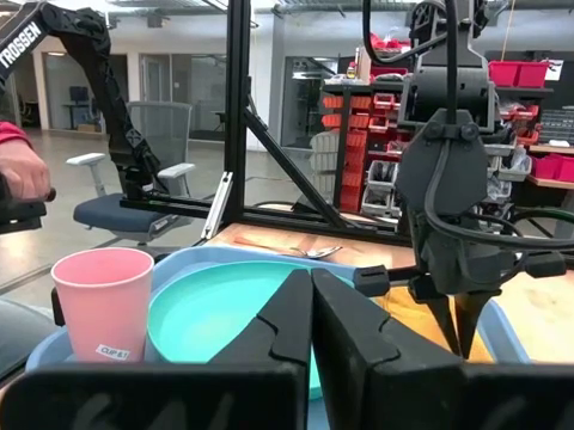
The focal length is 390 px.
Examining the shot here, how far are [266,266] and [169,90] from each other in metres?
4.741

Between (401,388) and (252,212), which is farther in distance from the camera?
(252,212)

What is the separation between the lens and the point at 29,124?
4.624 meters

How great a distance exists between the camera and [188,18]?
14.902 ft

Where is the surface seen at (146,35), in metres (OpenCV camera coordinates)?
(-1.701, -2.175, 4.597)

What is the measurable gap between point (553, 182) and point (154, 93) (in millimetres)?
4312

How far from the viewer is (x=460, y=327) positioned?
0.373m

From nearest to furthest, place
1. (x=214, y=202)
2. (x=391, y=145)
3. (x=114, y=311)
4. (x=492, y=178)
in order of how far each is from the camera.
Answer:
(x=114, y=311), (x=214, y=202), (x=492, y=178), (x=391, y=145)

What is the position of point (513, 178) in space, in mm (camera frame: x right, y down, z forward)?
(1098, -177, 1925)

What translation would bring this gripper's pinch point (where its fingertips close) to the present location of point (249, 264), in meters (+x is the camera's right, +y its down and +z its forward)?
(-0.056, 0.046, 0.400)

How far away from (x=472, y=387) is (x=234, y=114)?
0.735 metres

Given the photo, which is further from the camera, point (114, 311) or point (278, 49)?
point (278, 49)

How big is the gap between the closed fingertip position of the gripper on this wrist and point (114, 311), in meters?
0.248

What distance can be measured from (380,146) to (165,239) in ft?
4.762

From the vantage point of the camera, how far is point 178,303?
0.430 meters

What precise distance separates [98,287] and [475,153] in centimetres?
29.5

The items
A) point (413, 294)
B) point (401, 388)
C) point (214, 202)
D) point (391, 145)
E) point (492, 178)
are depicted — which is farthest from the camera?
point (391, 145)

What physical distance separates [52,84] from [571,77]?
17.921 feet

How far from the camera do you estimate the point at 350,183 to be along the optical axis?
8.161ft

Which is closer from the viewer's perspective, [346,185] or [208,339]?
[208,339]

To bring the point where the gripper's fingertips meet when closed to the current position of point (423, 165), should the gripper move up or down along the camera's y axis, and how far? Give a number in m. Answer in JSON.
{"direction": "up", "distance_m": 0.055}

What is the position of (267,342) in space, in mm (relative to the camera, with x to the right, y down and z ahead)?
(-3, 21, 65)

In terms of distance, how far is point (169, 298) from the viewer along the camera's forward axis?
0.429 metres

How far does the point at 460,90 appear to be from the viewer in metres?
0.332

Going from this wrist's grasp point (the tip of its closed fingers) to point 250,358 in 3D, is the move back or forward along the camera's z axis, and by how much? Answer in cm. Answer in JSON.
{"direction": "back", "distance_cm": 5.1}

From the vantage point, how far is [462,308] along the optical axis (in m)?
0.366

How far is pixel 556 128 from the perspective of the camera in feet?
11.635
